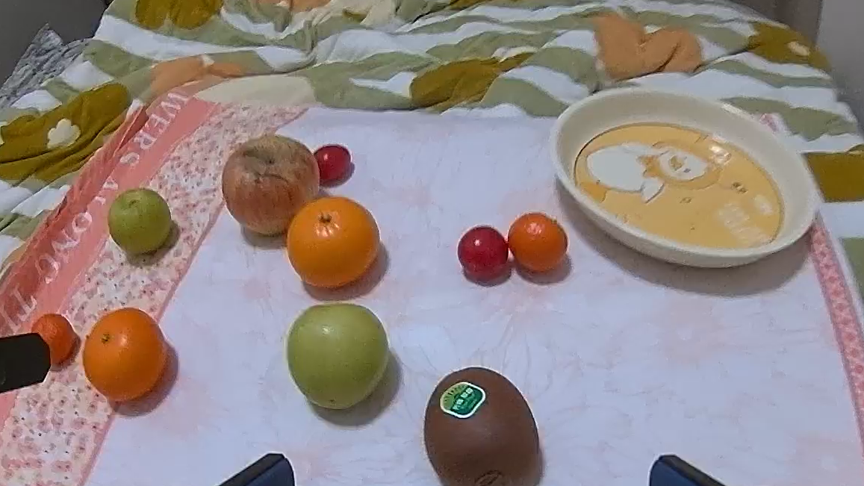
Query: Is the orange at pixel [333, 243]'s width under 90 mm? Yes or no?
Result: yes
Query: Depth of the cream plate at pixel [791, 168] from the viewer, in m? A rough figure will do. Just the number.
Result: 0.36
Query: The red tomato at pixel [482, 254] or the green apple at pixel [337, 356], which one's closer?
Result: green apple
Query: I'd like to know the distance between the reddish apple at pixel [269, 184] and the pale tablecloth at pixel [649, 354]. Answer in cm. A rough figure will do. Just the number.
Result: 26
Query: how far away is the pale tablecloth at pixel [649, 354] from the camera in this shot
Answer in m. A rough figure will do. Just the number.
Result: 0.31
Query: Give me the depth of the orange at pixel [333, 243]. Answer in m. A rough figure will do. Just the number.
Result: 0.32
